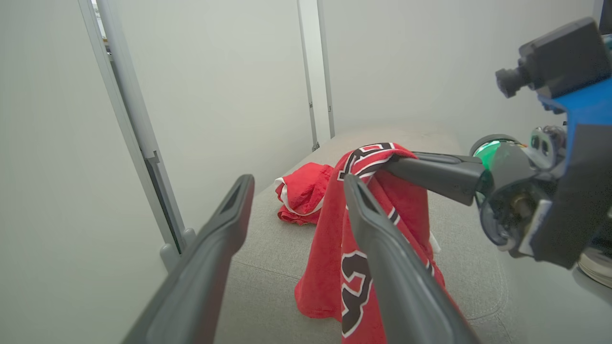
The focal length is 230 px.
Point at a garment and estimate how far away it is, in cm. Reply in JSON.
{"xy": [300, 187], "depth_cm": 41.2}
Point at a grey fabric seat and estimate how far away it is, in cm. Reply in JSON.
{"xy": [262, 318], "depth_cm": 38.6}
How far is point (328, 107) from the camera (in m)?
1.360
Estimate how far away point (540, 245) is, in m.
0.107
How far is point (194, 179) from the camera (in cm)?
74.9
